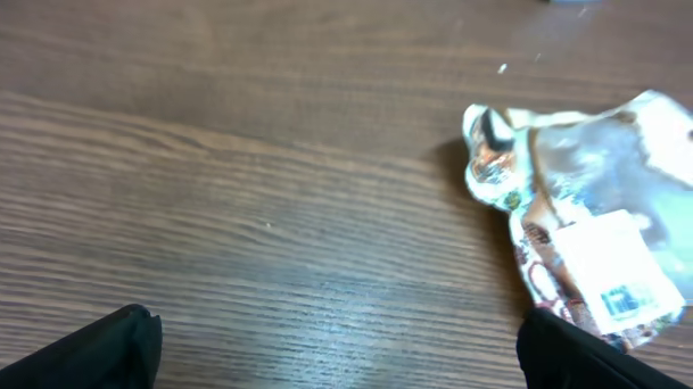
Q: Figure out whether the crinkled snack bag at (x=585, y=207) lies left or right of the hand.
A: Right
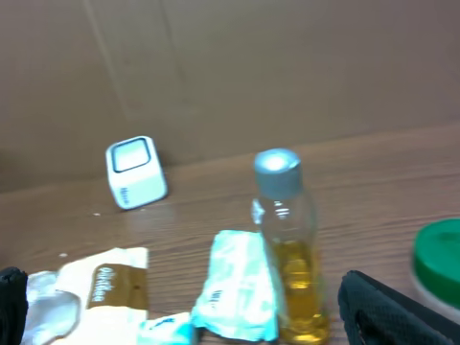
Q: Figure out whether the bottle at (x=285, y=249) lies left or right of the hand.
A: Right
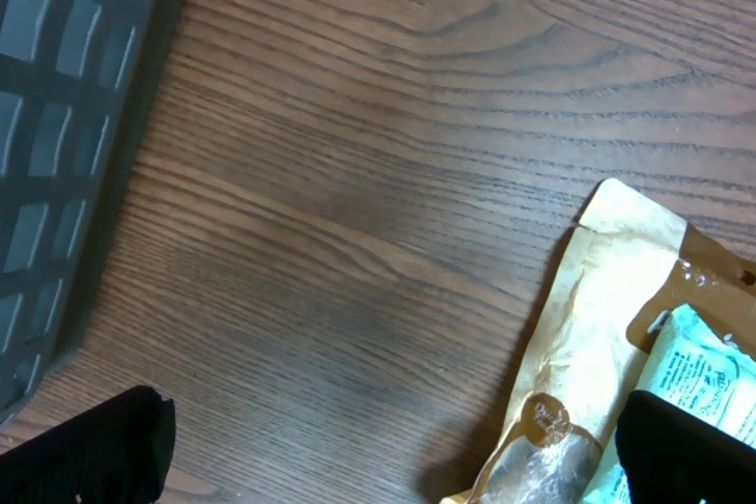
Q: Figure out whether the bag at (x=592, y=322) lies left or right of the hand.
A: Right
